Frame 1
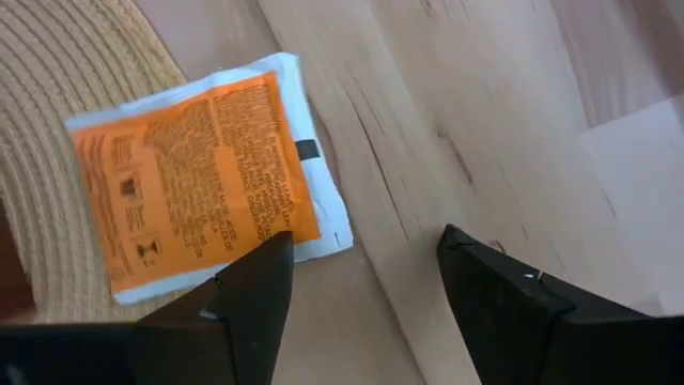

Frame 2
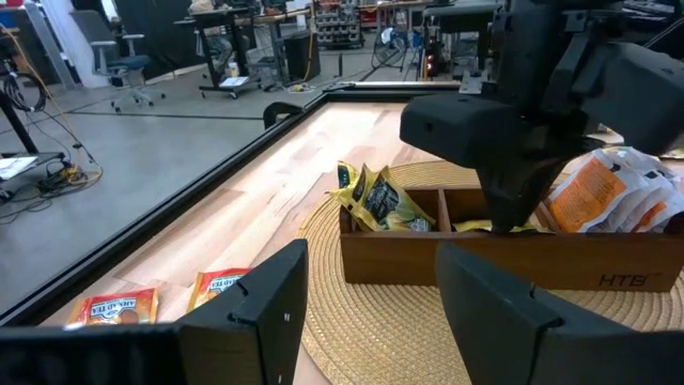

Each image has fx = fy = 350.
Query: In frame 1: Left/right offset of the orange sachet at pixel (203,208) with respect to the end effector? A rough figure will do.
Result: It's 5 centimetres to the left.
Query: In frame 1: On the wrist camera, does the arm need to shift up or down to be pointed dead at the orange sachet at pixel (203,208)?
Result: Up, as the camera sees it.
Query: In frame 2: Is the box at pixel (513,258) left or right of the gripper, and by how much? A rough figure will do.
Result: About 11 centimetres to the right, I think.
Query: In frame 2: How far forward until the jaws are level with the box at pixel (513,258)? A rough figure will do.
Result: 12 centimetres.
